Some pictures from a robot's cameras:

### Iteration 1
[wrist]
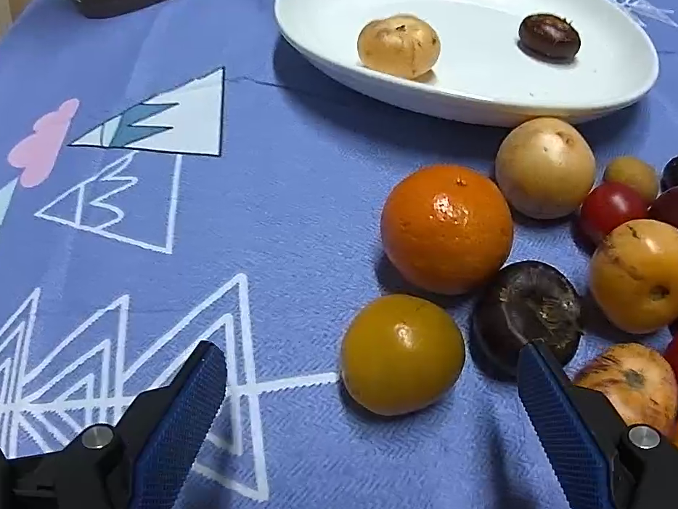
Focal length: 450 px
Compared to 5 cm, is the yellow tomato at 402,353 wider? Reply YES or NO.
NO

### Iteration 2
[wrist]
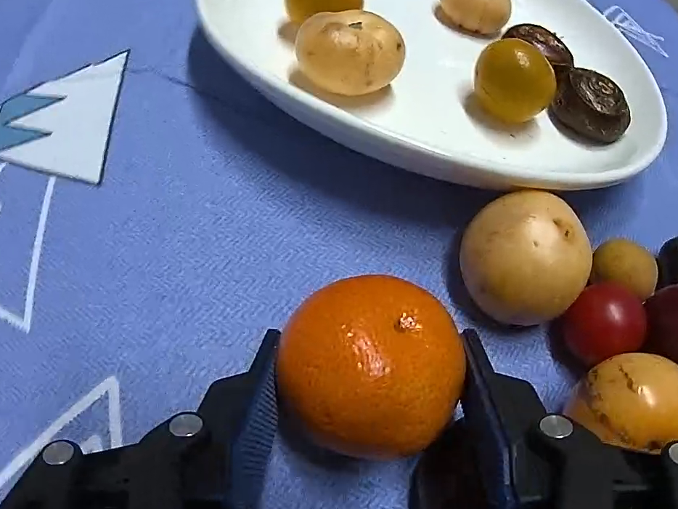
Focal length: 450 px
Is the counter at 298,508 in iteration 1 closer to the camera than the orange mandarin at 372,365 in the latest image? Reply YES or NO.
NO
